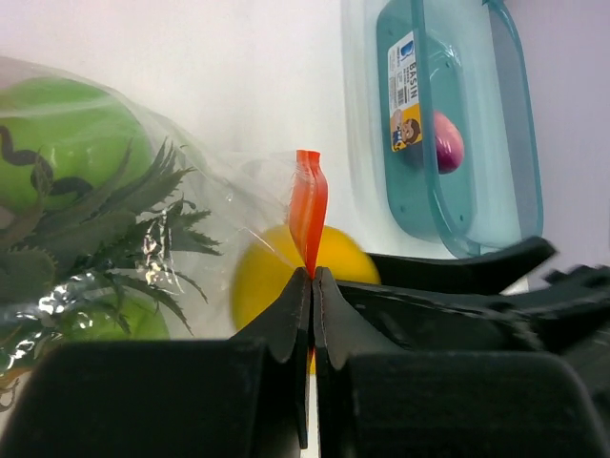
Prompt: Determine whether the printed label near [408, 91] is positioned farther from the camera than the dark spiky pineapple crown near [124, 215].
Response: Yes

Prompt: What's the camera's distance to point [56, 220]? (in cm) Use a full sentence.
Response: The camera is separated from point [56, 220] by 23.6 centimeters.

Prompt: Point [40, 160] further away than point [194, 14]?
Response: No

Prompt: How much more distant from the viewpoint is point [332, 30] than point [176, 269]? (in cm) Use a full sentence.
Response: In this image, point [332, 30] is behind point [176, 269] by roughly 13.5 centimeters.

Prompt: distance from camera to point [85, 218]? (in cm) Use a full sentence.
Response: From the viewpoint of this photo, point [85, 218] is 24.6 centimeters away.

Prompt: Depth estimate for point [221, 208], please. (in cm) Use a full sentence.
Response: From the lens, point [221, 208] is about 31.0 centimeters away.

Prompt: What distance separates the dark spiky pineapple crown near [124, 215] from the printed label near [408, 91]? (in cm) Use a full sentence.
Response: Measured in 3D, the distance from the dark spiky pineapple crown near [124, 215] to the printed label near [408, 91] is 30.3 centimeters.

